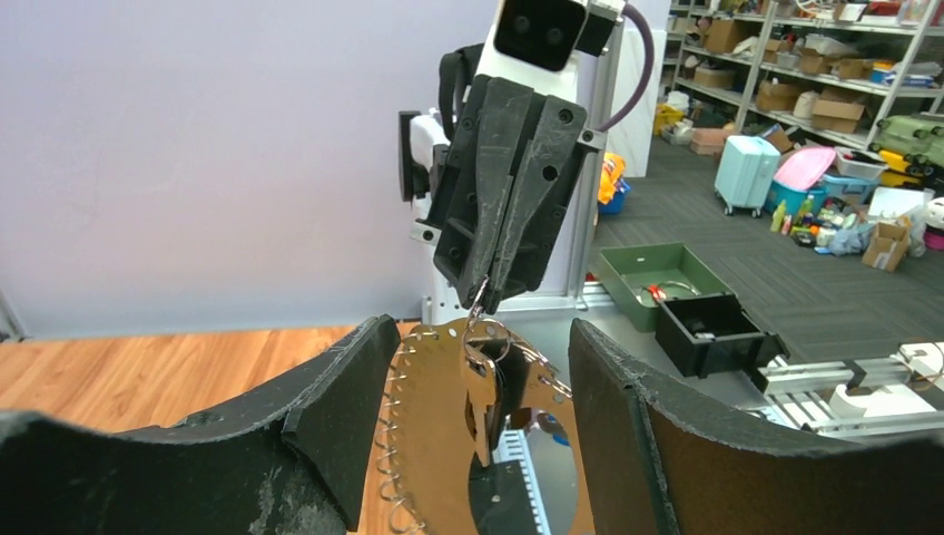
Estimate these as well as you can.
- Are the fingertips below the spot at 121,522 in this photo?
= no
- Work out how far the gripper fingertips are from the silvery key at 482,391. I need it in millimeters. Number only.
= 41
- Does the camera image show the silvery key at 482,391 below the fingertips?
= yes
